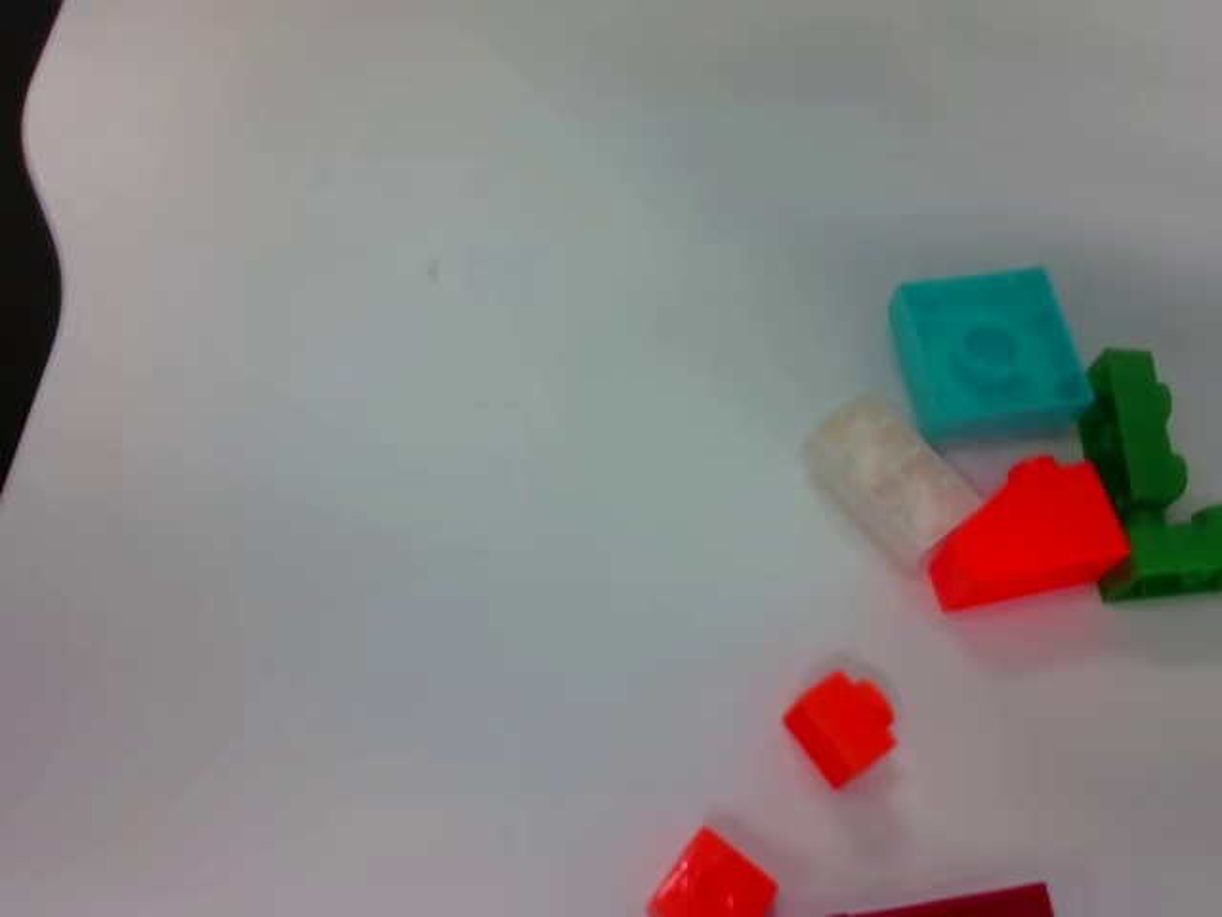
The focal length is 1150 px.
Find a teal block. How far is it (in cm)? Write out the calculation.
Position in the image: (980, 354)
Endpoints: (900, 368), (1076, 349)
Size in pixels = sqrt((1076 - 900)^2 + (368 - 349)^2) = 177 px
Physical size: about 3.4 cm
Depth = focal length * physical size / size in pixels = 1150 * 3.4 / 177 = 22.1 cm
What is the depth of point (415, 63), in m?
0.27
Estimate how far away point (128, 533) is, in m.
0.21
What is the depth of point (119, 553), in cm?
21.3
